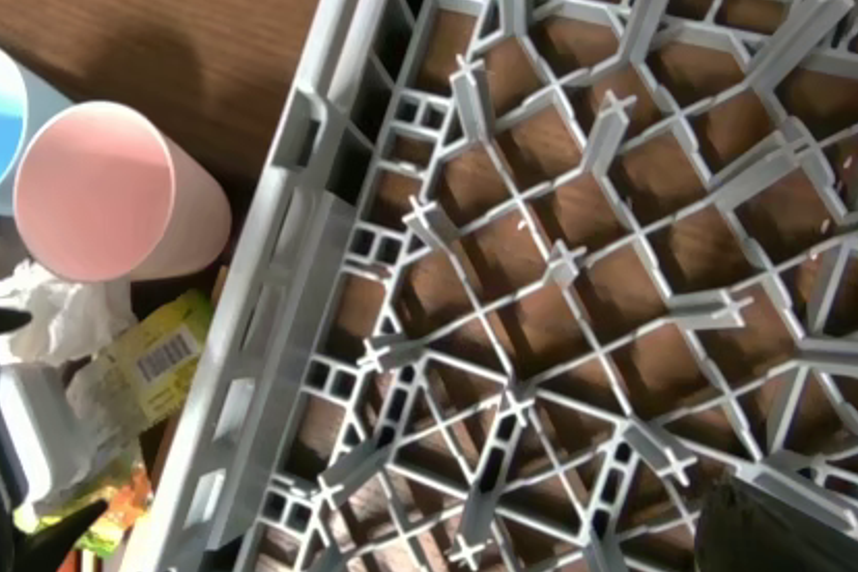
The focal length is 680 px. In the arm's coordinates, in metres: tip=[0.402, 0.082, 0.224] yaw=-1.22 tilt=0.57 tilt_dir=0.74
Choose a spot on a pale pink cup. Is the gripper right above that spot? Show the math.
Pale pink cup: at (121, 208)
Spot straight below the gripper: (471, 411)
Gap right in the image: about -0.160 m
Gap up in the image: about 0.094 m
Image right, in the arm's axes = (cos(yaw), sin(yaw)) = (cos(-1.22), sin(-1.22)) = (0.344, -0.939)
Image up, in the arm's axes = (-sin(yaw), cos(yaw)) = (0.939, 0.344)
Move = gap right * image right + gap up * image up = -0.160 * (0.344, -0.939) + 0.094 * (0.939, 0.344) = (0.033, 0.183) m
New position = tip + move = (0.402, 0.082) + (0.033, 0.183) = (0.435, 0.265) m
Length of the move = sqrt(0.033^2 + 0.183^2) = 0.186 m
Lined up (within 0.02 m)? 0.186 >= 0.02, so no
